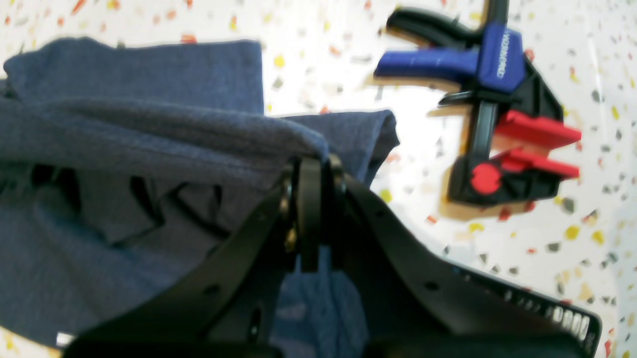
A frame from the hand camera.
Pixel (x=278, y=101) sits 8.9 inches from the camera.
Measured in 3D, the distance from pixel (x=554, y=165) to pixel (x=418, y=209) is 4.1 inches.
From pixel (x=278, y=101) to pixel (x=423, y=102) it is 4.9 inches.
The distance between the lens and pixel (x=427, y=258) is 2.5 inches.
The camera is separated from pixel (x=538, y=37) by 10.0 inches.
